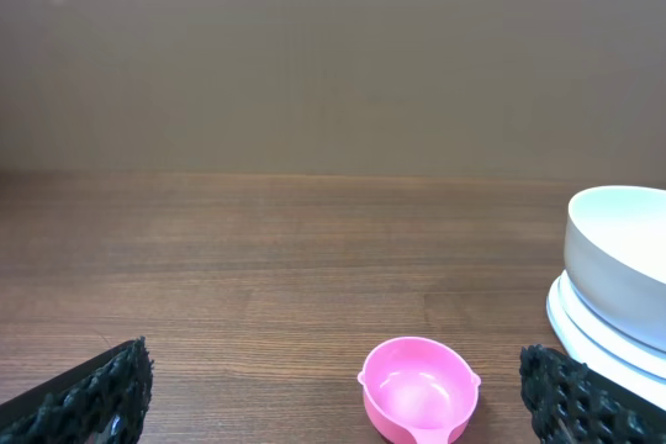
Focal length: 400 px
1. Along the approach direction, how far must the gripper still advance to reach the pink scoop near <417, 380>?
13.8 cm.
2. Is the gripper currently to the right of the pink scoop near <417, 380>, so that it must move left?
No.
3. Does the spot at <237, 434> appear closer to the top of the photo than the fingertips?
No.
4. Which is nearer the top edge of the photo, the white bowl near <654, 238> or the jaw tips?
The white bowl near <654, 238>.
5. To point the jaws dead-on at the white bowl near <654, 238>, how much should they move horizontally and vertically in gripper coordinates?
Right 27.8 cm; down 9.8 cm.
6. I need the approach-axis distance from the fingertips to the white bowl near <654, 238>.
24.6 cm.
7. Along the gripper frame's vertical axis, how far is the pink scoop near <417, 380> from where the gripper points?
Down 15.7 cm.
